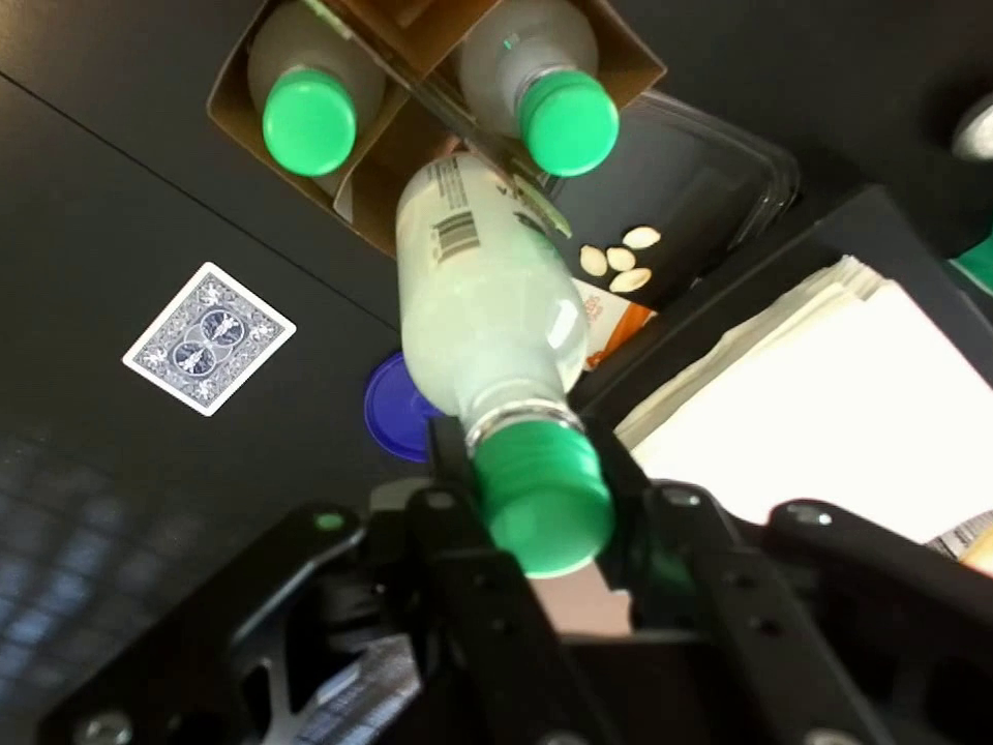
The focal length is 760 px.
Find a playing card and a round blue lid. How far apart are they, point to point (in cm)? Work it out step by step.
Playing card: pixel (216, 332), depth ~ 43.2 cm
Round blue lid: pixel (400, 410), depth ~ 46.3 cm
Offset in the image plane ~ 11.5 cm
Depth offset = 46.3 - 43.2 = 3.1 cm
Distance = sqrt(offset in the image plane**2 + depth offset**2) = sqrt(11.5**2 + 3.1**2) = 11.9 cm
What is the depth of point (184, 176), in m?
0.38
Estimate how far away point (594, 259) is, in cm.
40.5
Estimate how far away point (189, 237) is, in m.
0.40
